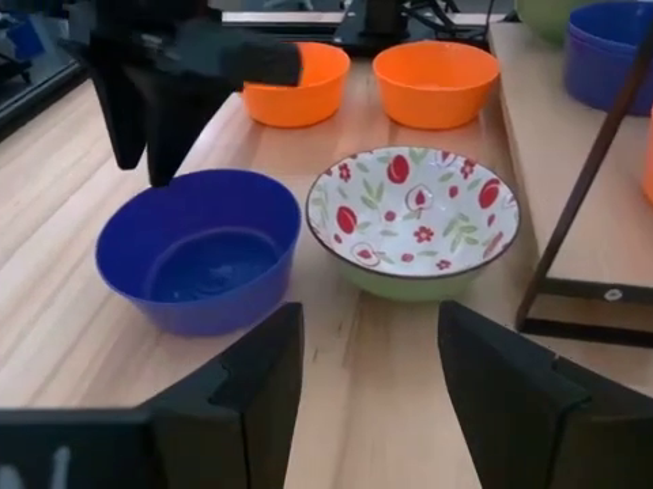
Measured against the claw, the black-framed board seen at 630,273 lies right.
The axial distance from the jaws to the black-framed board seen at 630,273 is 4.2 inches.
